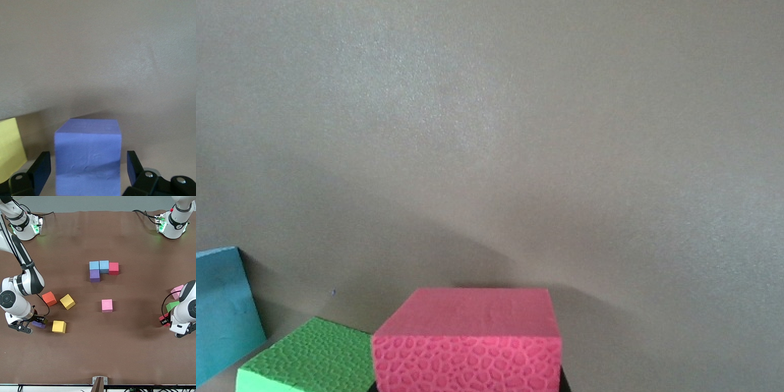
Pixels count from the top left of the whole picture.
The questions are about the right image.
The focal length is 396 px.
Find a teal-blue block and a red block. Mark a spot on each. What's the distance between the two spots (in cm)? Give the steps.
Teal-blue block: pixel (206, 313), depth ≈ 19.8 cm
Red block: pixel (467, 364), depth ≈ 12.7 cm
Offset across the image ≈ 13.8 cm
Depth offset = 19.8 - 12.7 = 7.1 cm
Total distance = sqrt(offset across the image^2 + depth offset^2) = sqrt(13.8^2 + 7.1^2) = 15.5 cm
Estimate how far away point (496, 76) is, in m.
0.188
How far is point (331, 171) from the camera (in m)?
0.207
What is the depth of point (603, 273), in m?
0.203
